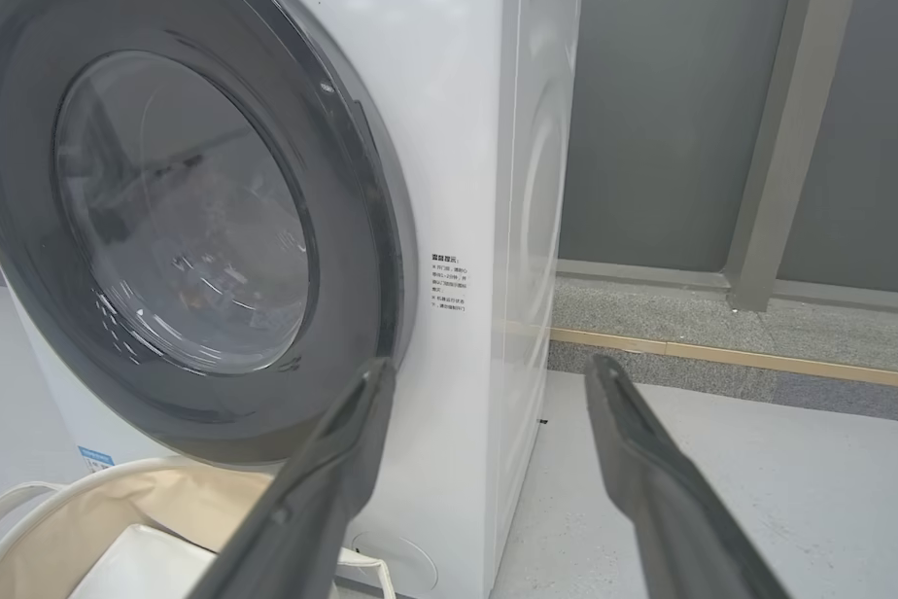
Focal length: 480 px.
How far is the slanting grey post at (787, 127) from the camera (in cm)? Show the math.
Actual size ~ 12.1 cm
Endpoints: (761, 121), (817, 135)
Size in pixels = sqrt((817 - 761)**2 + (135 - 121)**2) = 58 px
Distance from the camera = focal length * actual size / size in pixels = 480 * 12.1 / 58 = 100.1 cm
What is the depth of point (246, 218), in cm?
46.3
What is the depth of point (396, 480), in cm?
50.3
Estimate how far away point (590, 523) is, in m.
0.743
